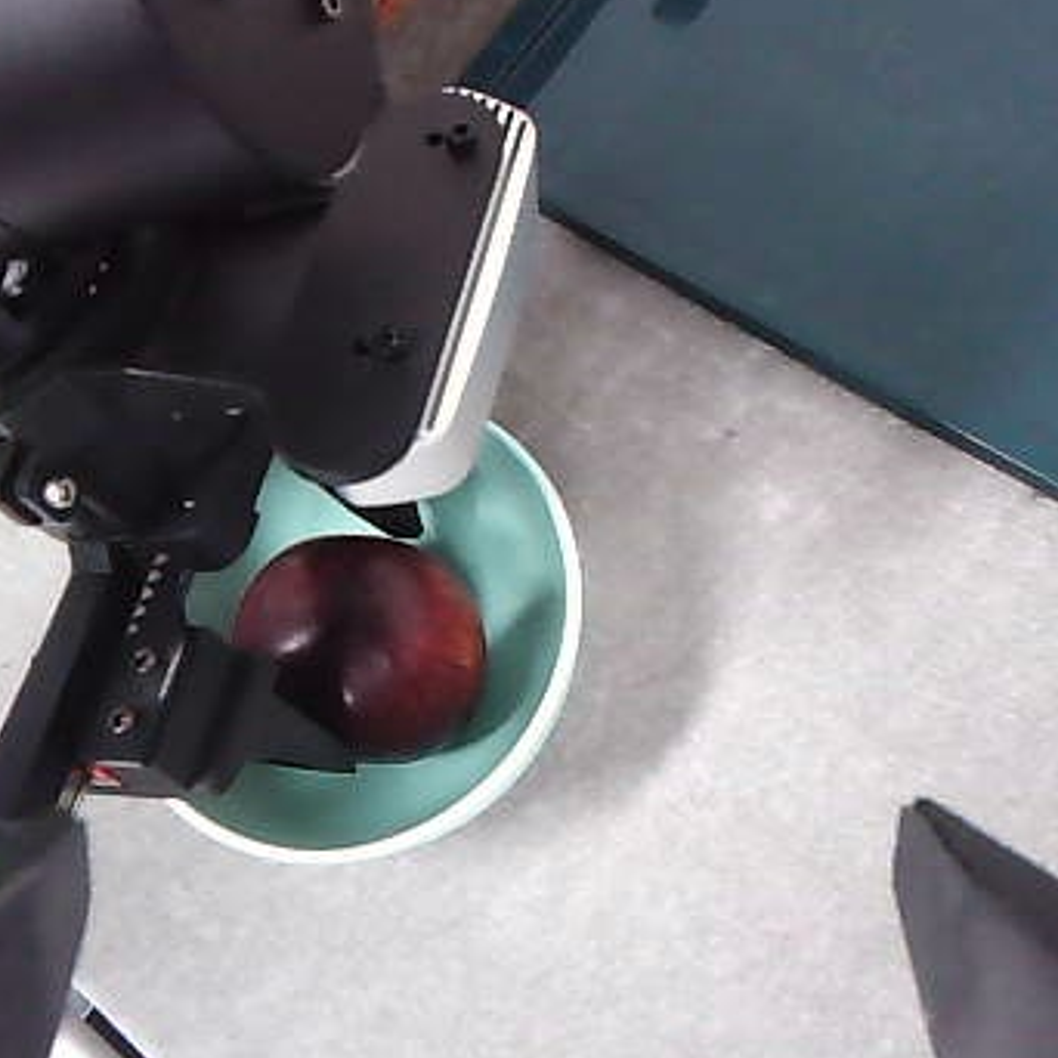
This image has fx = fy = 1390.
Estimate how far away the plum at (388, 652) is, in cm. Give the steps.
Physical size ≈ 6.1 cm
Edges: (288, 552), (463, 727)
Size in pixels = √((463 - 288)² + (727 - 552)²) = 247 px
Depth = focal length · physical size / size in pixels = 1390 · 6.1 / 247 = 34.3 cm
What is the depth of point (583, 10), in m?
0.448
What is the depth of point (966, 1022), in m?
0.107
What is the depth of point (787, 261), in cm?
39.8
